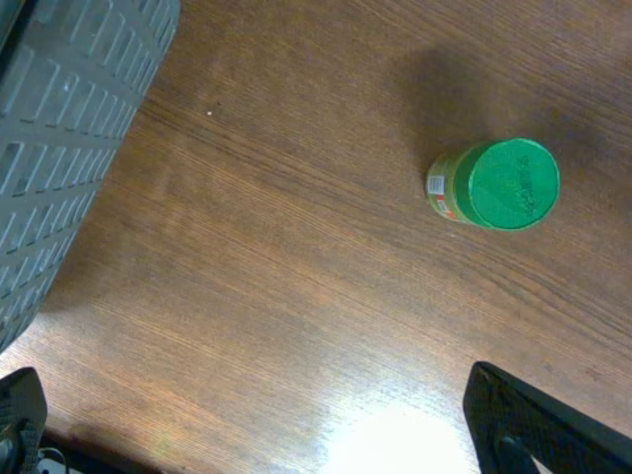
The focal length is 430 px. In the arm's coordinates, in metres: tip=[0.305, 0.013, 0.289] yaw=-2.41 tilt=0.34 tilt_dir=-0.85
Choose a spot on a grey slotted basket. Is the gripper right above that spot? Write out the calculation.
Grey slotted basket: at (3, 169)
Where the gripper would land: (257, 238)
Error right in the image ≈ -0.110 m
Error up in the image ≈ 0.053 m
Image right, in the arm's axes = (cos(yaw), sin(yaw)) = (cos(-2.41), sin(-2.41)) = (-0.744, -0.668)
Image up, in the arm's axes = (-sin(yaw), cos(yaw)) = (0.668, -0.744)
Move = error right × image right + error up × image up = -0.110 × (-0.744, -0.668) + 0.053 × (0.668, -0.744) = (0.117, 0.034) m
New position = tip + move = (0.305, 0.013) + (0.117, 0.034) = (0.422, 0.047) m
Distance to move = √(0.117² + 0.034²) = 0.122 m
Lined up (within 0.02 m)? 0.122 ≥ 0.02, so no
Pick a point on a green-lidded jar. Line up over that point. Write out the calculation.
Green-lidded jar: at (495, 183)
Where the gripper would land: (257, 238)
Error right in the image ≈ 0.169 m
Error up in the image ≈ 0.051 m
Image right, in the arm's axes = (cos(yaw), sin(yaw)) = (cos(-2.41), sin(-2.41)) = (-0.744, -0.668)
Image up, in the arm's axes = (-sin(yaw), cos(yaw)) = (0.668, -0.744)
Move = error right × image right + error up × image up = 0.169 × (-0.744, -0.668) + 0.051 × (0.668, -0.744) = (-0.092, -0.151) m
New position = tip + move = (0.305, 0.013) + (-0.092, -0.151) = (0.213, -0.138) m
Distance to move = √((-0.092)² + (-0.151)²) = 0.177 m
Lined up to begin with (within 0.02 m)? 0.177 ≥ 0.02, so no
